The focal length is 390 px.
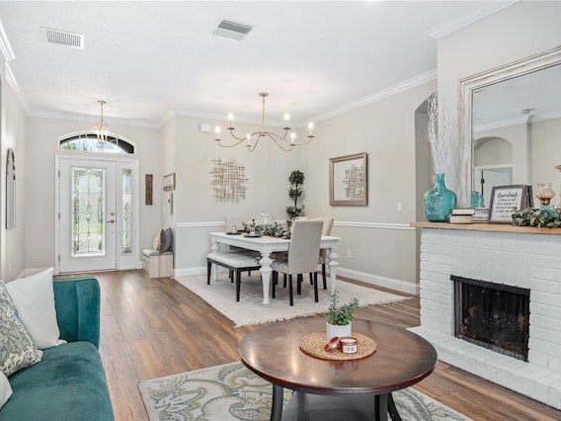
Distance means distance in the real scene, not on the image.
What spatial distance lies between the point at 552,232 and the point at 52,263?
691 cm

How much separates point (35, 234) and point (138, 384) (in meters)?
5.05

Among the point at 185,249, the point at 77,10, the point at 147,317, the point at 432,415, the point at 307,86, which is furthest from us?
the point at 185,249

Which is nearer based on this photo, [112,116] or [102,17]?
[102,17]

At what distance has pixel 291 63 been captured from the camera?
13.8 ft

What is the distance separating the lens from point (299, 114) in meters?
6.57

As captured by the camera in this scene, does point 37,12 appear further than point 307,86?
No

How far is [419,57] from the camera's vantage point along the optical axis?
161 inches

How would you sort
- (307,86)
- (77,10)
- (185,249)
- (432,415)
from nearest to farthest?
(432,415) → (77,10) → (307,86) → (185,249)

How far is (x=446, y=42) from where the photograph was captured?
11.3ft

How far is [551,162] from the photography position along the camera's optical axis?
2637 millimetres

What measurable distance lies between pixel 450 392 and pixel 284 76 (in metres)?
3.68

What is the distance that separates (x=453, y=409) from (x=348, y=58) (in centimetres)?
334

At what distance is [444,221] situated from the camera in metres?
3.18

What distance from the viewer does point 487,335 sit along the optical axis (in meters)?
2.82

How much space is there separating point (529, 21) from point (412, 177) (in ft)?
7.56

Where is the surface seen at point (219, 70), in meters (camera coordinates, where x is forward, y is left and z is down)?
(4.45, 0.69, -1.59)

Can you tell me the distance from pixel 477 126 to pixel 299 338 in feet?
7.58

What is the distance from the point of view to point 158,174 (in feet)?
23.9

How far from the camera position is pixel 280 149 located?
7133 mm

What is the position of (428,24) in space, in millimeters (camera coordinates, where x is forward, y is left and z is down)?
(3330, -1268, -1599)

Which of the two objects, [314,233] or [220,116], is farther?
[220,116]

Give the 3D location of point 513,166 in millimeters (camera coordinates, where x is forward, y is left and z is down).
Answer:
(2919, -1756, -332)
